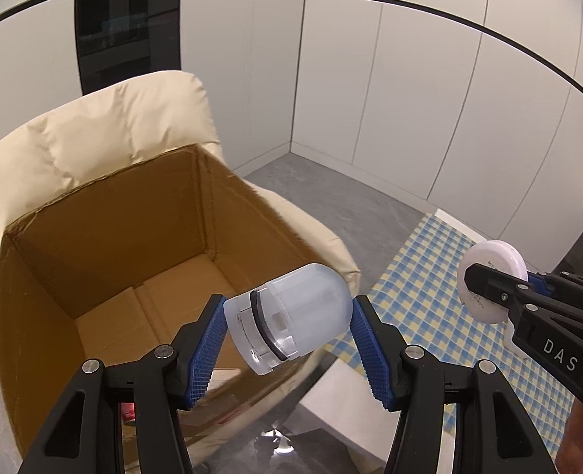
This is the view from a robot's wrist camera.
Looking through the camera, point (465,117) is about 91.0 cm away.
Of the two, point (445,284) and point (251,454), the one nearest the camera is point (445,284).
Of the two, point (133,380) and point (378,17), the one nearest the camera is point (133,380).
The distance from the camera to point (244,335) is 10.7 cm.
Measured from the camera, point (124,191) is 28.4 cm away.
